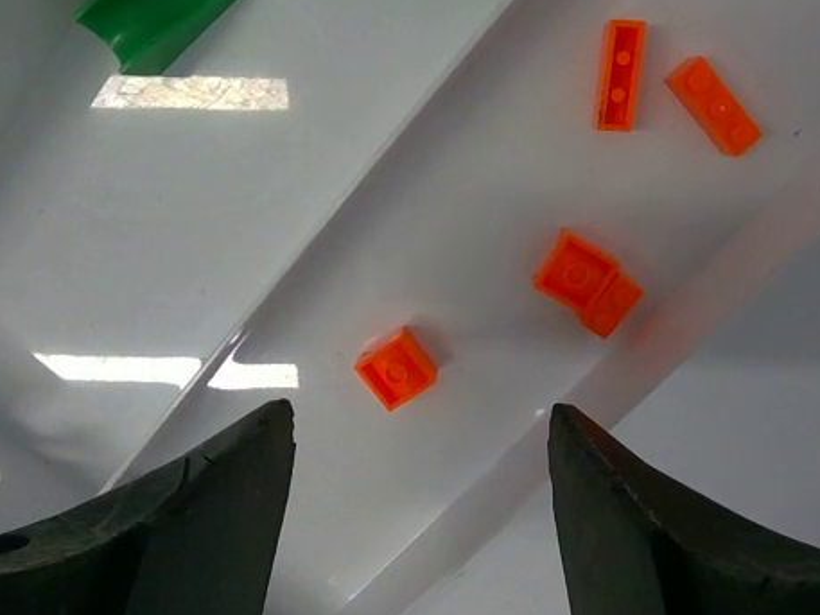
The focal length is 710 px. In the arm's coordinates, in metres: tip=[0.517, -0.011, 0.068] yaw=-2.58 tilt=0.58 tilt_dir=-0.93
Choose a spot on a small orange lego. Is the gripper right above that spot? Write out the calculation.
Small orange lego: pixel (399, 370)
Going straight down, the gripper lands at: (432, 359)
Offset right in the image ≈ -0.008 m
Offset up in the image ≈ -0.003 m
Image right, in the arm's axes = (cos(yaw), sin(yaw)) = (cos(-2.58), sin(-2.58)) = (-0.846, -0.533)
Image up, in the arm's axes = (-sin(yaw), cos(yaw)) = (0.533, -0.846)
Move = offset right × image right + offset up × image up = -0.008 × (-0.846, -0.533) + (-0.003) × (0.533, -0.846) = (0.005, 0.007) m
New position = tip + move = (0.517, -0.011) + (0.005, 0.007) = (0.522, -0.004) m
Length of the move = √(0.005² + 0.007²) = 0.009 m
Lined up (within 0.02 m)? 0.009 < 0.02, so yes
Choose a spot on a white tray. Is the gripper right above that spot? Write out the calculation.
White tray: pixel (56, 327)
Going straight down, the gripper lands at: (432, 359)
Offset right in the image ≈ -0.106 m
Offset up in the image ≈ 0.005 m
Image right, in the arm's axes = (cos(yaw), sin(yaw)) = (cos(-2.58), sin(-2.58)) = (-0.846, -0.533)
Image up, in the arm's axes = (-sin(yaw), cos(yaw)) = (0.533, -0.846)
Move = offset right × image right + offset up × image up = -0.106 × (-0.846, -0.533) + 0.005 × (0.533, -0.846) = (0.092, 0.052) m
New position = tip + move = (0.517, -0.011) + (0.092, 0.052) = (0.609, 0.041) m
Length of the move = √(0.092² + 0.052²) = 0.106 m
Lined up (within 0.02 m)? 0.106 ≥ 0.02, so no
